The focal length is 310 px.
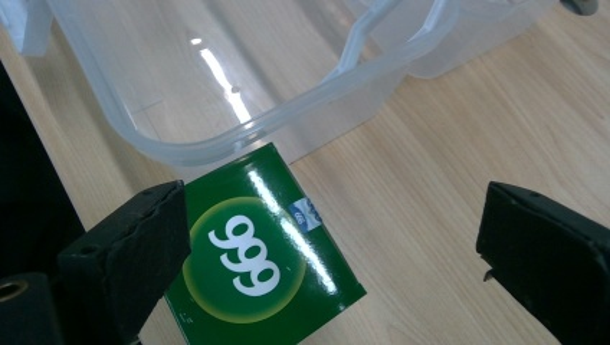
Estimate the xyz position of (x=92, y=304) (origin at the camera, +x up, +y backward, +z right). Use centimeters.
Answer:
(-2.4, -5.7, -3.9)

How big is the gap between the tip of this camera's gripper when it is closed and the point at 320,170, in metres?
0.128

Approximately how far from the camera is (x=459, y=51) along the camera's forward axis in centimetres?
25.4

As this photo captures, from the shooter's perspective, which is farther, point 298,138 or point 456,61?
point 456,61

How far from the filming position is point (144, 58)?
0.827 ft

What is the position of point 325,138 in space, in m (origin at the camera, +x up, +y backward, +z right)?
(0.026, -0.241, 0.016)

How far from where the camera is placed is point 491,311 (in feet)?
0.734

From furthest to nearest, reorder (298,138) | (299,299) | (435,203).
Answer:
1. (435,203)
2. (298,138)
3. (299,299)

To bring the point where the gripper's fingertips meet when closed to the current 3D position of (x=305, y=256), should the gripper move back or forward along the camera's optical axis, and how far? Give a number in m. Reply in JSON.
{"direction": "forward", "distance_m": 0.029}

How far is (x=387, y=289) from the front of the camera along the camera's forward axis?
0.219m

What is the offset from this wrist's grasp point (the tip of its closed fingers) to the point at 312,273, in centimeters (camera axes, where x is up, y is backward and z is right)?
(-3.9, -2.7, -0.5)

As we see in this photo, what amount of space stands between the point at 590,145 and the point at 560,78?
7.1 cm

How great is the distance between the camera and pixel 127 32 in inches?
10.14

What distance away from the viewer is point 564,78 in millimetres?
302

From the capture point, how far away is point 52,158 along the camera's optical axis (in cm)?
21.4

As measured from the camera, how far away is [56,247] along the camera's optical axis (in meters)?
0.261

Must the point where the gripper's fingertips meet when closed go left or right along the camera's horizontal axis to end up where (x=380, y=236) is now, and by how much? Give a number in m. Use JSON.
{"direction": "right", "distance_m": 0.047}

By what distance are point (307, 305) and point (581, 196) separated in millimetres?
270

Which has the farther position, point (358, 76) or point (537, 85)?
point (537, 85)

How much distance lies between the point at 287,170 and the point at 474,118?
20.4 cm

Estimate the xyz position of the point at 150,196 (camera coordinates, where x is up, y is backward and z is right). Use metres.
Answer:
(-0.006, -0.079, -0.039)

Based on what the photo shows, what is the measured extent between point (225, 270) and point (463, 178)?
206 mm

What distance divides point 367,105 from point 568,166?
0.627 feet

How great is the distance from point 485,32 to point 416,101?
0.244ft

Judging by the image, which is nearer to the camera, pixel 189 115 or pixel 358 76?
pixel 358 76

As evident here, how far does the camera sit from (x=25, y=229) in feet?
0.774

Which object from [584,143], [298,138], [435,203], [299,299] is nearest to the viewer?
[299,299]
